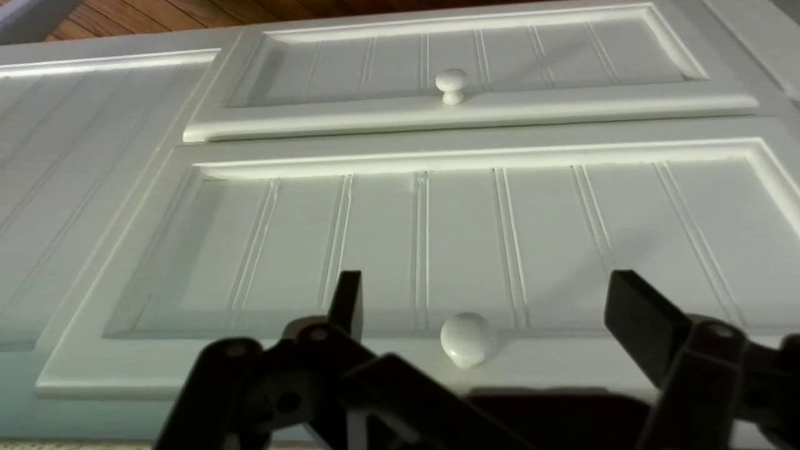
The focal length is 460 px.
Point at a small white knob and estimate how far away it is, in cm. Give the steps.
Pixel: (451, 80)
Opposite edges: (451, 69), (451, 105)
Size in the image = 105 - 69 = 36 px
Real size ≈ 2.8 cm
Depth = focal length × real size / size in the image = 460 × 2.8 / 36 = 35.8 cm
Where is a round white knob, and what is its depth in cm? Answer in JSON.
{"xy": [467, 336], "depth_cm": 21.9}
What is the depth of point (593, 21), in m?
0.423
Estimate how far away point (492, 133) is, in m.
0.336
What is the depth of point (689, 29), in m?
0.385
